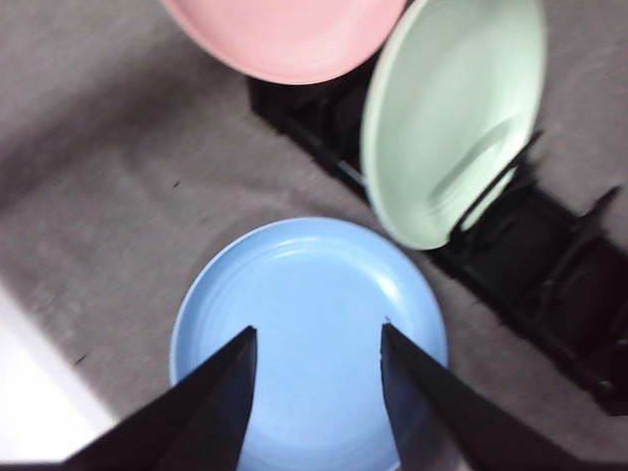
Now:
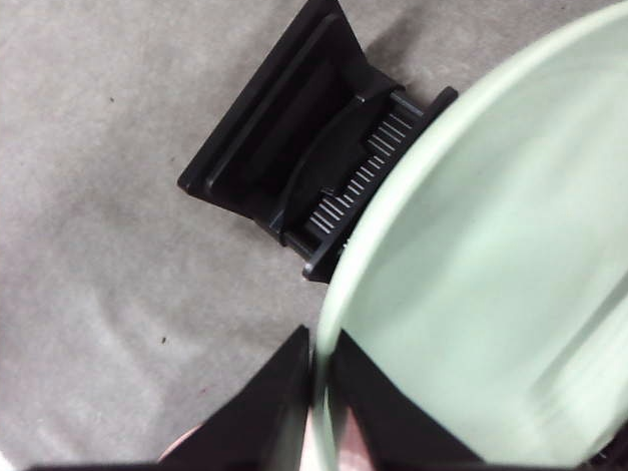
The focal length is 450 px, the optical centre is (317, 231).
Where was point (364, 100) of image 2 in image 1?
hidden
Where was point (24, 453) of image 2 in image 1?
[15, 266]
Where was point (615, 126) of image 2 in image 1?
[480, 33]
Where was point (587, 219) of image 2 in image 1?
[466, 87]
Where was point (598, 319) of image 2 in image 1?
[466, 164]
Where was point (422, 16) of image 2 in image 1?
hidden
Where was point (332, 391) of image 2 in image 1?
on the gripper
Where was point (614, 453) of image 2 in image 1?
[475, 234]
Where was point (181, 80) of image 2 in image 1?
hidden
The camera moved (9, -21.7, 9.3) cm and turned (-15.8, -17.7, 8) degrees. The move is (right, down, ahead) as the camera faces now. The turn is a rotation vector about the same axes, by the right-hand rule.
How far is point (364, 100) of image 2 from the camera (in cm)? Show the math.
Match in image 1: hidden, so can't triangulate
Depth by eye ≈ 25.0 cm
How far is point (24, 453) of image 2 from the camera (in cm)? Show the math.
Match in image 1: (15, 266)
Lens distortion: small
Corrected for the turn = (15, 266) rotated by (15.8, 17.7, -8) degrees = (184, 172)
Disparity in y = 172 - 453 = -281 px
Pixels from centre = 172 - 231 = -59 px
Depth = (focal length · move down - pixels from centre · move ahead) / disparity = (450 · (-21.7) - (-59) · 9.3) / (-281) = (-9765 - (-548.7)) / (-281) = -9216.3 / (-281) = 32.8 cm
